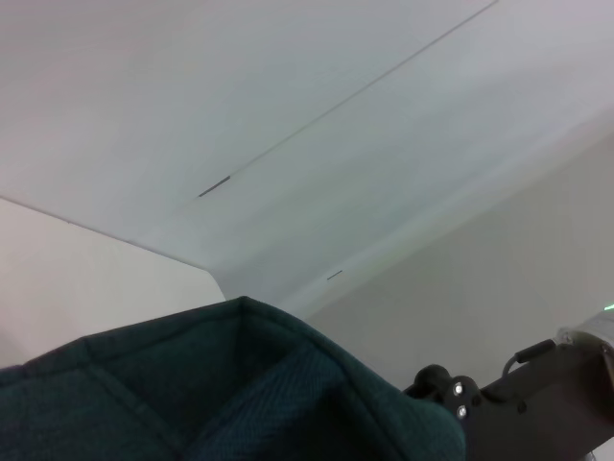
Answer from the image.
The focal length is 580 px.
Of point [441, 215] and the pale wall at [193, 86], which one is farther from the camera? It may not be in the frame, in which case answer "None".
point [441, 215]
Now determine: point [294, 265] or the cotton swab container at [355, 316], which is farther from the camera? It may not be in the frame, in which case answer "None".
None
